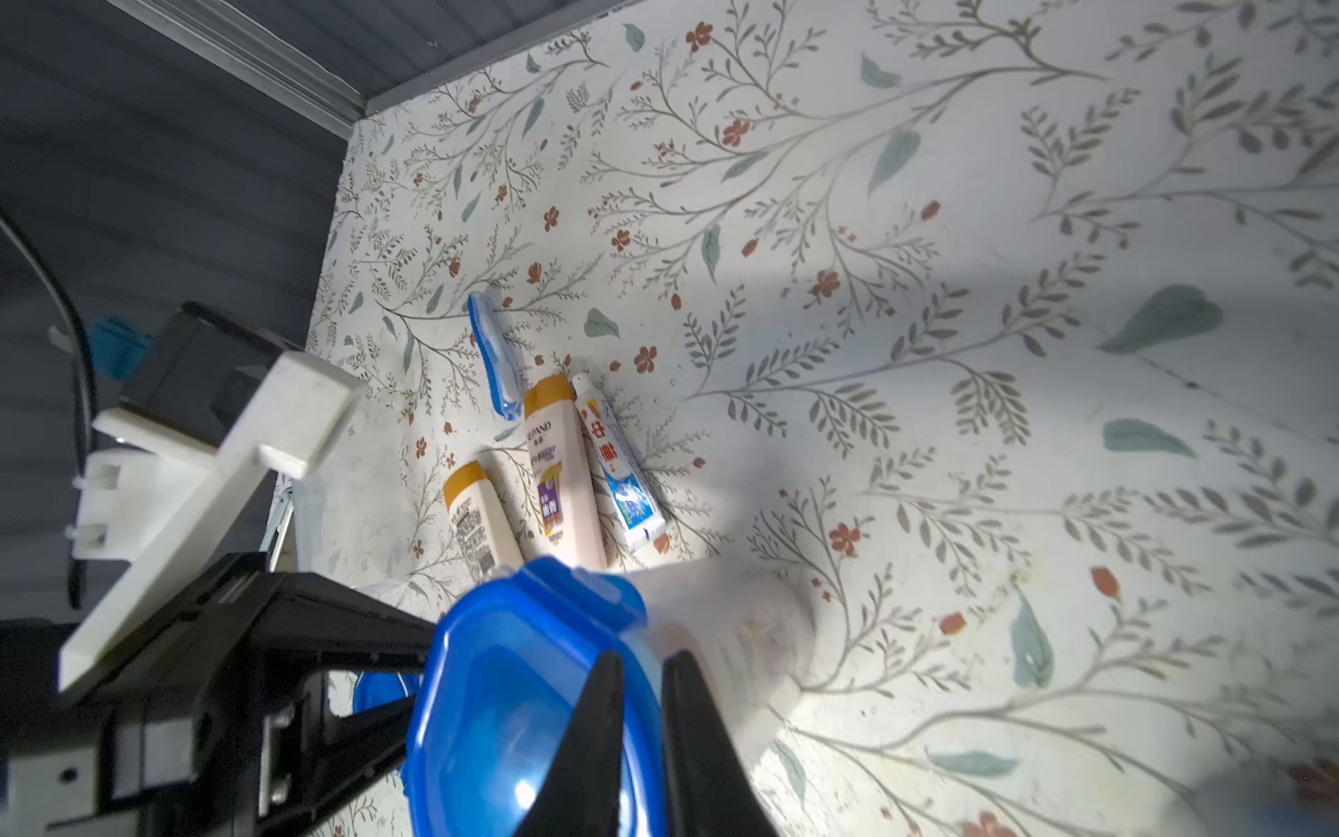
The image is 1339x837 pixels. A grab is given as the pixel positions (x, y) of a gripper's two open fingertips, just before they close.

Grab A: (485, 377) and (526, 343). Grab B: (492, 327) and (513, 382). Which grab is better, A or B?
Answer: A

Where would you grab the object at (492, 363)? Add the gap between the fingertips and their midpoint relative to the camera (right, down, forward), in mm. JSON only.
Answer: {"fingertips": [[482, 372], [523, 333]], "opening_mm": 49, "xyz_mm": [-111, -41, 356]}

